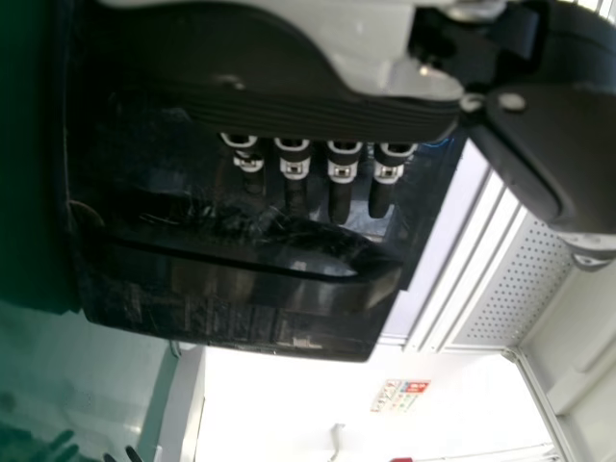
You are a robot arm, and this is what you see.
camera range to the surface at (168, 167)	191 mm.
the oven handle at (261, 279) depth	227 mm.
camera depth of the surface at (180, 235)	211 mm.
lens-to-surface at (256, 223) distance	208 mm.
